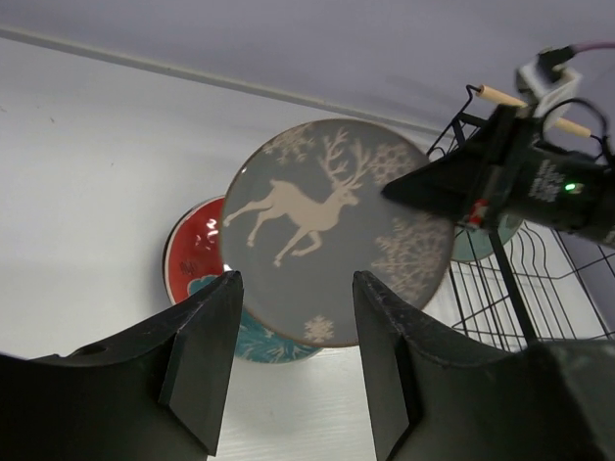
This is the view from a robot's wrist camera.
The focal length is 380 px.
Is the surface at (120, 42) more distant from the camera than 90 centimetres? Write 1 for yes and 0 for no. 0
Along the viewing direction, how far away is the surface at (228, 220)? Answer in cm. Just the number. 33.1
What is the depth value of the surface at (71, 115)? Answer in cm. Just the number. 47.9
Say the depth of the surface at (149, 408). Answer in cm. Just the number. 6.6
